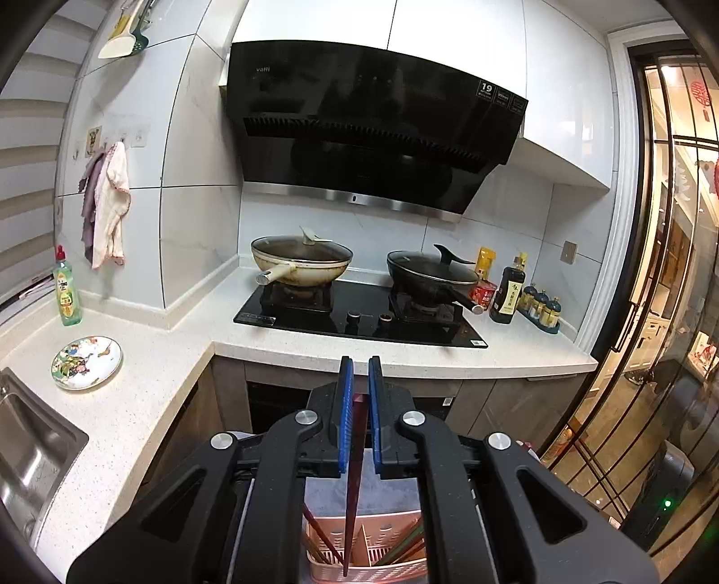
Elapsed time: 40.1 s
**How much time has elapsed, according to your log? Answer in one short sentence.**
The elapsed time is 40.1 s.

**In terms of distance to the camera, which is greater: the L-shaped white counter seen at <517, 355> or the spot at <489, 122>?**
The L-shaped white counter seen at <517, 355>.

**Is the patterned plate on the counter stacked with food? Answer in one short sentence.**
No, the plate has no food on it.

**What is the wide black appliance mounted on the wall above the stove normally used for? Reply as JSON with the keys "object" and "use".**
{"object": "range hood", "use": "drawing away smoke, steam and cooking smells"}

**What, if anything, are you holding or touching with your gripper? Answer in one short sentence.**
I am holding a dark reddish-brown chopstick.

**delta depth the spot at <221, 264> vs the spot at <330, 258>?**
154 mm.

